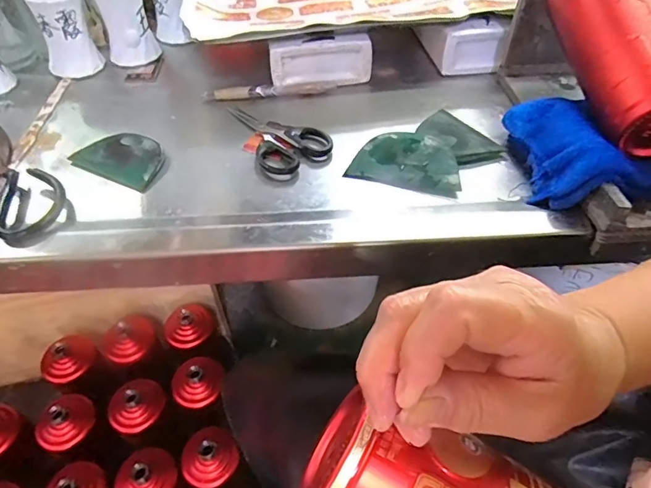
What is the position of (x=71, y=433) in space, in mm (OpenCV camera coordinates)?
(-370, 276, 685)

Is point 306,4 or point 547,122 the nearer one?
point 547,122

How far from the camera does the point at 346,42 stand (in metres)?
0.484

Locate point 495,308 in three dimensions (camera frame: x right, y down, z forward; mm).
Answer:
(58, 22, 161)

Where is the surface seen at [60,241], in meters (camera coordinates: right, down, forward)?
(-0.202, -0.002, 0.359)

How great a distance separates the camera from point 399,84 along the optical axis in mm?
522

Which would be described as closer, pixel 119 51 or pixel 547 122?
pixel 547 122

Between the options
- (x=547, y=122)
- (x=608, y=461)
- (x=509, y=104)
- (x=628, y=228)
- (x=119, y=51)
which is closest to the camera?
(x=608, y=461)

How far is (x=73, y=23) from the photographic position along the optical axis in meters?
0.500

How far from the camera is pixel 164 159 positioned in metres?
0.425

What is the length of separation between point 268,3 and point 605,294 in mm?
480

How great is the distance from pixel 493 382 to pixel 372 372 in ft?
0.152

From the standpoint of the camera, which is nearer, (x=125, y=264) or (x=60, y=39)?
(x=125, y=264)

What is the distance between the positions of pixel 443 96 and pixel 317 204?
0.208 meters

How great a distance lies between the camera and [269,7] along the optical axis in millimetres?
542

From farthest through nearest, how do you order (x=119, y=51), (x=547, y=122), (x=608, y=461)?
(x=119, y=51), (x=547, y=122), (x=608, y=461)

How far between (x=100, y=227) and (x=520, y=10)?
436 millimetres

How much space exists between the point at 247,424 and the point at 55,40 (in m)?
0.524

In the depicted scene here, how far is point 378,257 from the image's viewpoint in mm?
366

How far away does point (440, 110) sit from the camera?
1.546 ft

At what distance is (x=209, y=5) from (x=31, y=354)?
718mm

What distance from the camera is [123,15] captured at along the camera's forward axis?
511 mm

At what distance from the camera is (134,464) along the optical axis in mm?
634
